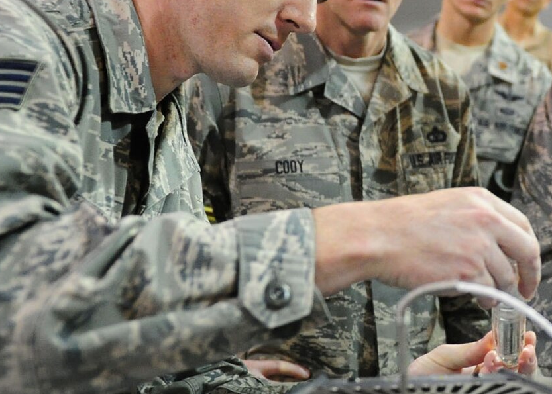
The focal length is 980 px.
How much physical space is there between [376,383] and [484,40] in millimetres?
2520

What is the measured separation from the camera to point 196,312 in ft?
2.68

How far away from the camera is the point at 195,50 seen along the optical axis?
47.5 inches

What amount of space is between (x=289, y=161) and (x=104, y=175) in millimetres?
889

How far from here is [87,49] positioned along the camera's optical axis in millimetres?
1114

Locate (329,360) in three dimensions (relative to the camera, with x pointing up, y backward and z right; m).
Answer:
(-0.33, -1.99, 0.11)

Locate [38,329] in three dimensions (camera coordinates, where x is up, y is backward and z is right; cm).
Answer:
(-10, -76, -18)

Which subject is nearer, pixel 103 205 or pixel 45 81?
pixel 45 81

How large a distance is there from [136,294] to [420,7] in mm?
6780

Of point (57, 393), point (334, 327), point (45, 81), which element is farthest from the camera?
point (334, 327)

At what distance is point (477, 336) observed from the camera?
214cm

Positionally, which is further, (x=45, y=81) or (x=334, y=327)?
(x=334, y=327)

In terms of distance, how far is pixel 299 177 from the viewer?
2.01 meters

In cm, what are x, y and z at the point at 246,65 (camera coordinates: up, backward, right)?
(16, -122, -3)

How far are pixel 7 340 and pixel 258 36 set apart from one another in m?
0.56

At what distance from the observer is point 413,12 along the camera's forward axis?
733cm

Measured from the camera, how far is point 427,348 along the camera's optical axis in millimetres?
2036

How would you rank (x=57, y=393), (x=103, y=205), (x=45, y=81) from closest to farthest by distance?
(x=57, y=393) < (x=45, y=81) < (x=103, y=205)

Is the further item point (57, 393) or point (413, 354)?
point (413, 354)

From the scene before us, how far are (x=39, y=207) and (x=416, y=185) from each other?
136cm

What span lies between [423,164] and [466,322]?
0.38 m

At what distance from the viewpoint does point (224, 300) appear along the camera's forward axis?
0.83 meters

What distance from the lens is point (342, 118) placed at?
2.08m
